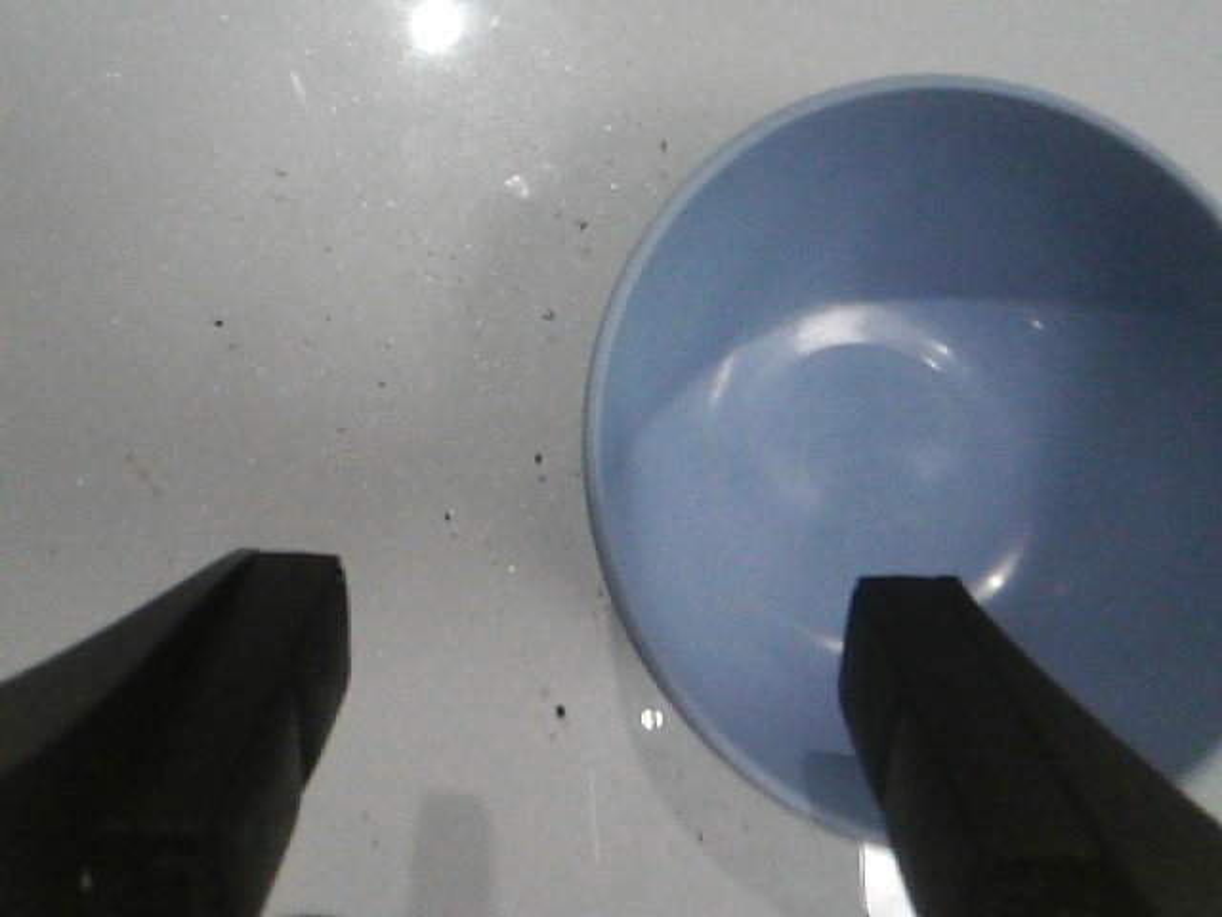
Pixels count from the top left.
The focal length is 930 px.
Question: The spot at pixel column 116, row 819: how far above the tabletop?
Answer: 14.3 cm.

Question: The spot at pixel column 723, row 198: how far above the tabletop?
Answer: 4.9 cm.

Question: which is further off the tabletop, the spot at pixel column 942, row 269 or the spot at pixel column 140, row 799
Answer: The spot at pixel column 140, row 799.

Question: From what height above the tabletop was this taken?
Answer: 22.0 cm.

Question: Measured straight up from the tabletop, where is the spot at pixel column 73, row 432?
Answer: 0.0 cm.

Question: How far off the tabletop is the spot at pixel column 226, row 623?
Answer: 12.2 cm.

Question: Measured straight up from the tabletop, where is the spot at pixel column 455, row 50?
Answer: 0.0 cm.

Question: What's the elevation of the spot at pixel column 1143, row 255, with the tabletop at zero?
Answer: 4.1 cm.

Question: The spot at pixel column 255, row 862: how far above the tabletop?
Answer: 13.5 cm.

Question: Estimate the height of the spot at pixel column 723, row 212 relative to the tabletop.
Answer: 4.5 cm.

